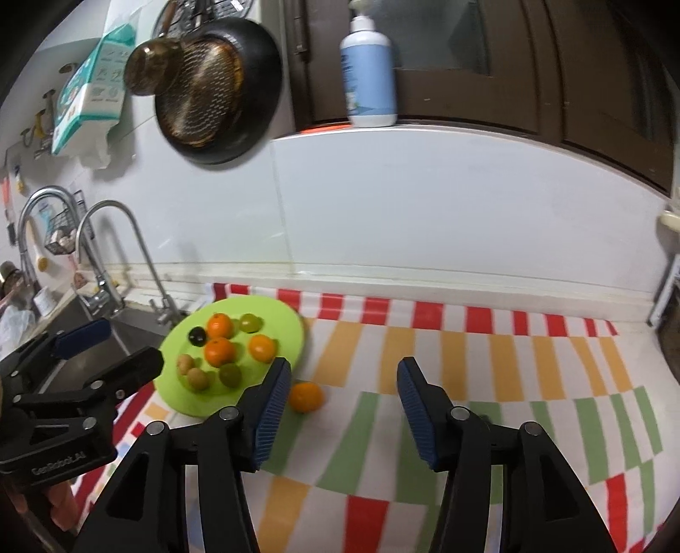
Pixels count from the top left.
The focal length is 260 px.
Between pixel <491, 283> and pixel <285, 289>, what's closest to the camera?
Pixel <491, 283>.
Measure the straight-line distance from pixel <305, 278> to pixel <285, 289>. [centimetres]
3.8 cm.
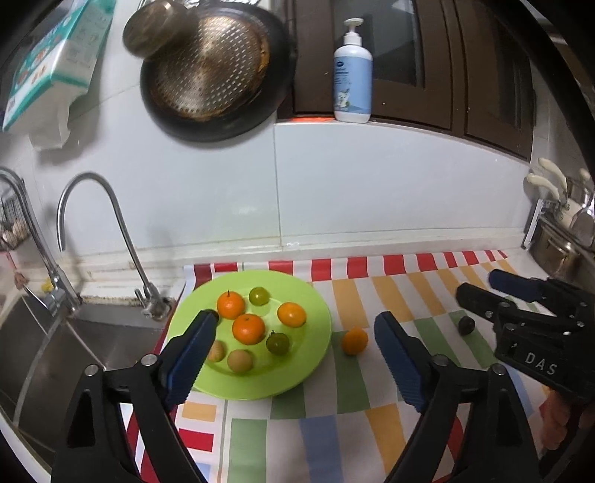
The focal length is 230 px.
Between pixel <215, 204> and pixel <245, 411>, what's closest to the camera?
Pixel <245, 411>.
Measure the straight-line distance from pixel <236, 436> to pixel <208, 85>. [centimetres]
39.2 cm.
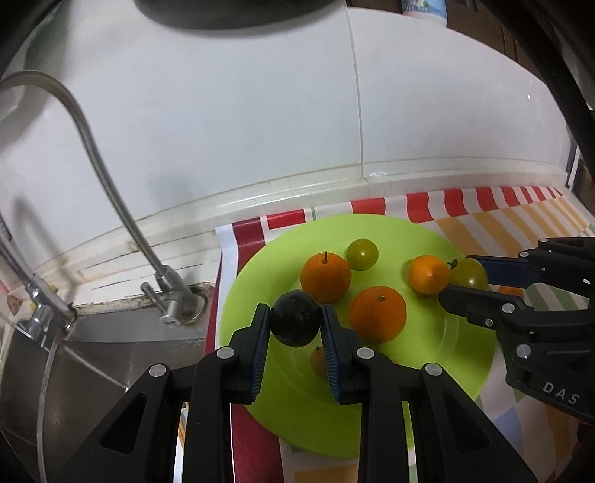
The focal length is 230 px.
Between pixel <334, 306> and pixel <350, 154>, what's closest to the camera?
Pixel <334, 306>.
Measure the straight-line distance from pixel <124, 336> to pixel <163, 327>. [centimetres]
6.3 cm.
